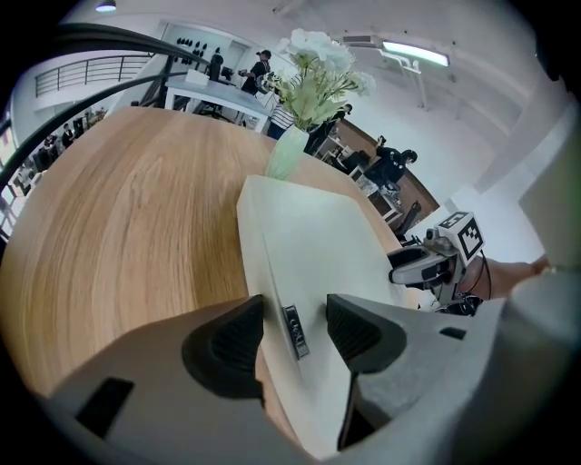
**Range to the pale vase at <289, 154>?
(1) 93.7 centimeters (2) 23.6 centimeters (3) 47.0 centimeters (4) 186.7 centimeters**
(2) 23.6 centimeters

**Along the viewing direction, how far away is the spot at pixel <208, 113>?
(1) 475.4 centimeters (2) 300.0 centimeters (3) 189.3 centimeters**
(3) 189.3 centimeters

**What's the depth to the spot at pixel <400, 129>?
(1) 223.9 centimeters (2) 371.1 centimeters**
(1) 223.9 centimeters

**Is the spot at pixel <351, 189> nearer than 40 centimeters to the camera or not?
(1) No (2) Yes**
(1) No

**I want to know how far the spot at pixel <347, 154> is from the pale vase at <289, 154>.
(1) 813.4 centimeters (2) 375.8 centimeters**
(2) 375.8 centimeters

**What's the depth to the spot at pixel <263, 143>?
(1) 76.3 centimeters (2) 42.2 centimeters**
(2) 42.2 centimeters

